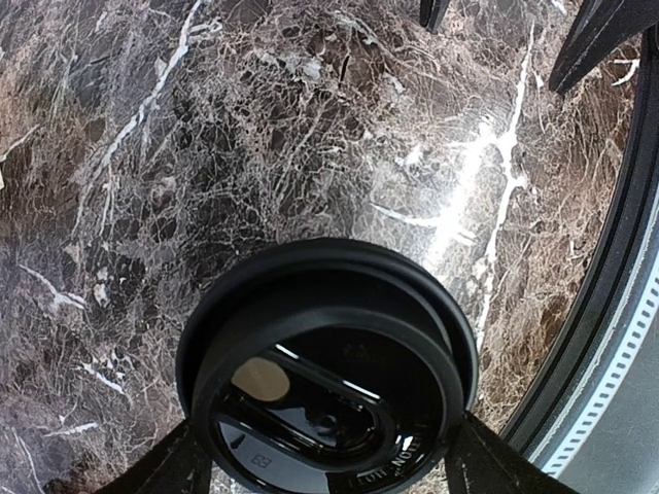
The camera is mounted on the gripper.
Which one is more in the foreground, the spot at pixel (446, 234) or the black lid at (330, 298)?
The black lid at (330, 298)

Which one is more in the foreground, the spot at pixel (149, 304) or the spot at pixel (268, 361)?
The spot at pixel (268, 361)

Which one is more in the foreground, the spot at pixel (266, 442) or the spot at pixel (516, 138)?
The spot at pixel (266, 442)

